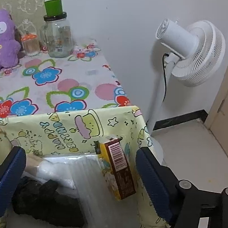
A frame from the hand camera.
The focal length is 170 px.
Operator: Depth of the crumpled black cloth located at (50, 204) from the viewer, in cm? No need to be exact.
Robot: around 17 cm
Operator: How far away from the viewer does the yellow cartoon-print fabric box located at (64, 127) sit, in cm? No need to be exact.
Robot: around 21 cm
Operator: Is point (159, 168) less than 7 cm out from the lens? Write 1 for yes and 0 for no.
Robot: 0
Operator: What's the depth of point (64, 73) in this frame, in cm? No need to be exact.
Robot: around 44 cm
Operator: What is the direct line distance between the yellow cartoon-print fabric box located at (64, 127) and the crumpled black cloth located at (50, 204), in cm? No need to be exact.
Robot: around 10 cm
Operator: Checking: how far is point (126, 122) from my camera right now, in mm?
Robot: around 226 mm
